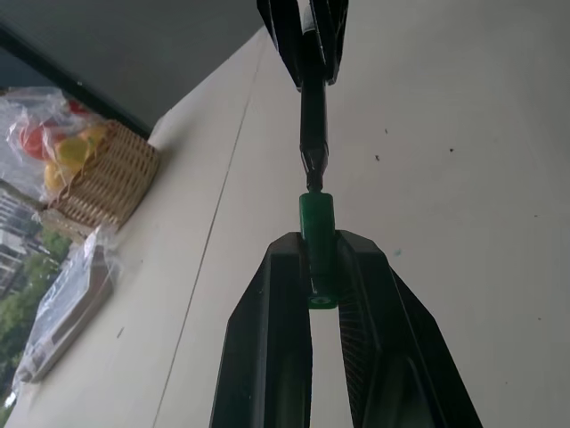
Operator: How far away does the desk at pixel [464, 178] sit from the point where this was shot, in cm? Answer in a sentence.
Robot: It's 17.8 cm away.
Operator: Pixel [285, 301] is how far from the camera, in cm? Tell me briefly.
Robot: Roughly 6.7 cm from the viewpoint.
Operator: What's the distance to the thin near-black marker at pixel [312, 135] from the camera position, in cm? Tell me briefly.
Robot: About 11.4 cm from the camera.
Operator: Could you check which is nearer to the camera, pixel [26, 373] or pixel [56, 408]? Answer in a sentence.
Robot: It looks like pixel [56, 408] is nearer.
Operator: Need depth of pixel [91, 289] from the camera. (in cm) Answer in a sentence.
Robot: The camera is 41.0 cm from pixel [91, 289].
